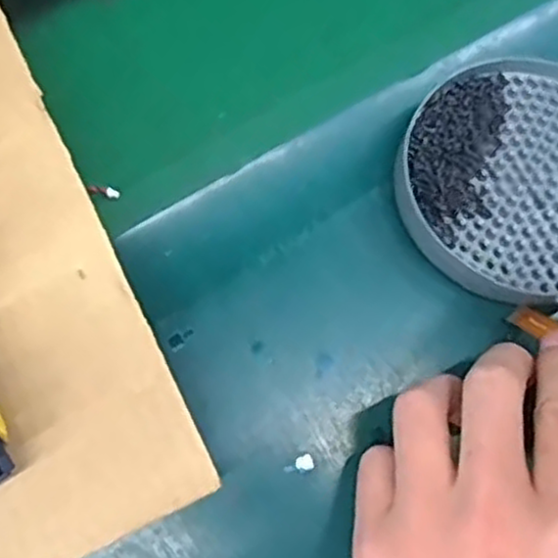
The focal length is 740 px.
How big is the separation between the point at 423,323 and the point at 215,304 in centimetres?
9.2

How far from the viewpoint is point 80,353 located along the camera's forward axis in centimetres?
26.7

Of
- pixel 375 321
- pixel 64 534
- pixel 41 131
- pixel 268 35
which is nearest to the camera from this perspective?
pixel 64 534

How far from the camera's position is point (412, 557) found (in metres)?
0.258

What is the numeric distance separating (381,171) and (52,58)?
0.179m

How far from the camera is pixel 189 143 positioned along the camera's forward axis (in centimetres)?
36.7

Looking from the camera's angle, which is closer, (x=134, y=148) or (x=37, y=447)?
(x=37, y=447)

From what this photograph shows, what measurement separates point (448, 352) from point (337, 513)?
0.084 m

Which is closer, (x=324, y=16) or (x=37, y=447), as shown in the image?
(x=37, y=447)

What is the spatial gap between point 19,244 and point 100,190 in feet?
0.241

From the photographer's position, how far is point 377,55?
1.266 ft

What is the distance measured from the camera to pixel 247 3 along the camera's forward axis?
1.277ft

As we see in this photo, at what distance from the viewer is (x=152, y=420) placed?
0.262 metres

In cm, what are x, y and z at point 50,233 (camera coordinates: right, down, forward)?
(-9.0, -1.8, 28.3)

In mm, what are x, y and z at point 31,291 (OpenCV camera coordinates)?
(-93, 5, 273)

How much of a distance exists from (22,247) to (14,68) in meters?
0.084

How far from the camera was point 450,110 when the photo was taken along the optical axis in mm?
351

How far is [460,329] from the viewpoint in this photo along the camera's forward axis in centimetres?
33.4

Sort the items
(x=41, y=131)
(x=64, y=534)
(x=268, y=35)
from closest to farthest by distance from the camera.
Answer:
(x=64, y=534)
(x=41, y=131)
(x=268, y=35)

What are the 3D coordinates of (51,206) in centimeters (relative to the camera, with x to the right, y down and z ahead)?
(-9.1, -2.9, 28.7)

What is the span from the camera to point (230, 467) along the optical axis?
0.309 metres
